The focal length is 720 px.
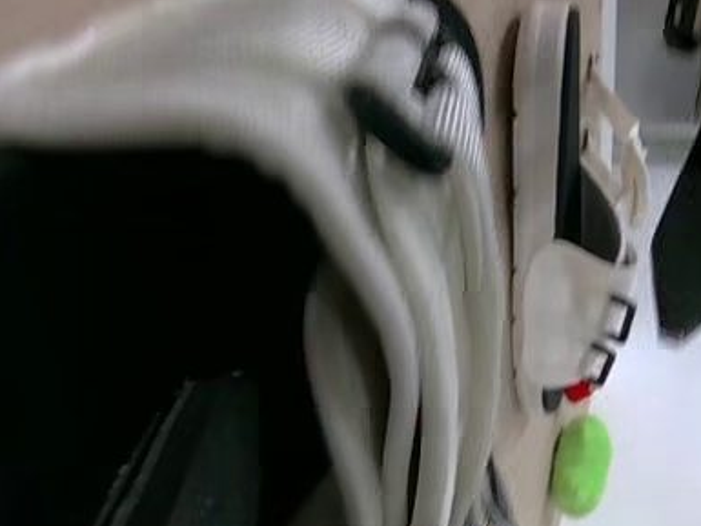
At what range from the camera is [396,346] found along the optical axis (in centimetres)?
8.3

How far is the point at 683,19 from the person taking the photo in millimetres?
177

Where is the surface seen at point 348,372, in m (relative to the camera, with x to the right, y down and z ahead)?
(0.000, 0.014, 0.088)

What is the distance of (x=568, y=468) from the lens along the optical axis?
0.609 meters

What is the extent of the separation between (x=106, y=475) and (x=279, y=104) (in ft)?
0.137

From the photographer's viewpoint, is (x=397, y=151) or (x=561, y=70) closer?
(x=397, y=151)

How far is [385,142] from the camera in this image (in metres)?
0.085

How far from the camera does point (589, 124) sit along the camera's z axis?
42.6 centimetres

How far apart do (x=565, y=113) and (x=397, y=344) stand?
0.911ft

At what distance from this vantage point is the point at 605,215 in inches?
14.92

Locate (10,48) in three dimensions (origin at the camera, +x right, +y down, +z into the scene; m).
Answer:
(-0.046, -0.029, 0.105)

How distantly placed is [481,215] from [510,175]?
0.268 meters

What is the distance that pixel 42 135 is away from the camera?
3.47 inches

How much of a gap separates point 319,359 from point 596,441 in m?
0.601

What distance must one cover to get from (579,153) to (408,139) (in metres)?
0.308

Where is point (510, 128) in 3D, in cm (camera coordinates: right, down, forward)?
(8.1, -6.7, 35.7)

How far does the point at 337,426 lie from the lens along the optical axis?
0.292 feet

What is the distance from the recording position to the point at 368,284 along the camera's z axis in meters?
0.080

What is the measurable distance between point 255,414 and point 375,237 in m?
0.027
